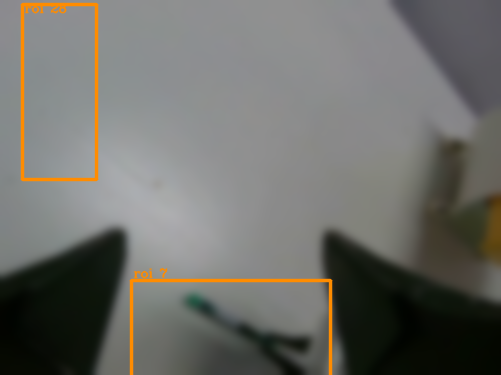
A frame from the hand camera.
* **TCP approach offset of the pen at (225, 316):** 45 millimetres.
